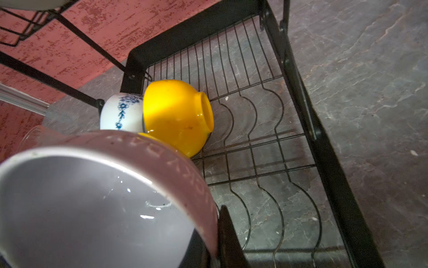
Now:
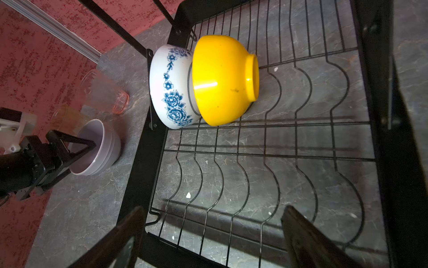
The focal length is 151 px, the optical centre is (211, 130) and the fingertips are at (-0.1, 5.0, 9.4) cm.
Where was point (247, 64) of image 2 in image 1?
[196, 102]
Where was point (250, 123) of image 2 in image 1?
[213, 151]
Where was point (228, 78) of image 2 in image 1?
[179, 118]
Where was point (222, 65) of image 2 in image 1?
[172, 107]
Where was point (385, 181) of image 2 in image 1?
[326, 182]
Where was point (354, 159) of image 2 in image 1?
[302, 168]
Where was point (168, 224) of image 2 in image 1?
out of view
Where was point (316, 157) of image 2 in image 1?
[272, 172]
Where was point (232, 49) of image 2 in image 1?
[180, 91]
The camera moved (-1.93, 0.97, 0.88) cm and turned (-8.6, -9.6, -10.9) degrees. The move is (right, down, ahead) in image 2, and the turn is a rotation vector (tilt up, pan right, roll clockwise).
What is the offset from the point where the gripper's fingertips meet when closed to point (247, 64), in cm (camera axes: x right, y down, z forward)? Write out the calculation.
Match in image 1: (196, 102)
Lens distortion: small
Without the rotation = (196, 102) rotated by (8.6, 9.6, 10.9) degrees = (229, 78)
Disparity in x = 229 − 247 = -18 px
Pixels from centre = 229 − 211 = 18 px
Depth = (focal length × move right − pixels from centre × move ahead) ÷ disparity = (151 × (-1.93) − 18 × 0.88) ÷ (-18) = (-291.43 − 15.84) ÷ (-18) = -307.27 ÷ (-18) = 17.1 cm
Right of the camera ≈ 4.1 cm
Down from the camera ≈ -7.0 cm
From the fingertips = (right, down, depth) − fingertips = (4.1, -7.0, 17.1) − (-0.1, 5.0, 9.4) = (4.2, -12.0, 7.7) cm
Between the fingers? no
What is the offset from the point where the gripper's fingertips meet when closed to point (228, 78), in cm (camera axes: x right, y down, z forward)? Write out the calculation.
Match in image 1: (179, 118)
Lens distortion: small
Without the rotation = (179, 118) rotated by (8.6, 9.6, 10.9) degrees = (209, 92)
Disparity in x = 209 − 228 = -19 px
Pixels from centre = 209 − 211 = -2 px
Depth = (focal length × move right − pixels from centre × move ahead) ÷ disparity = (151 × (-1.93) − (-2) × 0.88) ÷ (-19) = (-291.43 − (-1.76)) ÷ (-19) = -289.67 ÷ (-19) = 15.2 cm
Right of the camera ≈ 1.7 cm
Down from the camera ≈ -4.9 cm
From the fingertips = (right, down, depth) − fingertips = (1.7, -4.9, 15.2) − (-0.1, 5.0, 9.4) = (1.8, -9.9, 5.8) cm
Between the fingers? no
